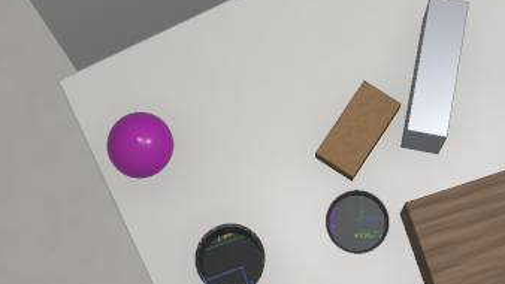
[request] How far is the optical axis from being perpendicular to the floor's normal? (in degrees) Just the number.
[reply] 77
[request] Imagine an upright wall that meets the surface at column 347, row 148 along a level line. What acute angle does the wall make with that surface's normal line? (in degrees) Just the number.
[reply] 0
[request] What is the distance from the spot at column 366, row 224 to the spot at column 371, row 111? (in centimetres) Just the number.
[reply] 11.5
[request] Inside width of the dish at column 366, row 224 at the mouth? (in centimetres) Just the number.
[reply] 6.2
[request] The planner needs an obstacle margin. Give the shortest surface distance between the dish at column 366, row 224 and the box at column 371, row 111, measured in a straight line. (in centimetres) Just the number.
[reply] 1.1
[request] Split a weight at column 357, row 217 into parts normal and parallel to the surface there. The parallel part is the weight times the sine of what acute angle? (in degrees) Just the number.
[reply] 0
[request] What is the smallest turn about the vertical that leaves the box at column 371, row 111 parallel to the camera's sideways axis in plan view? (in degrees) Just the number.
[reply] 56
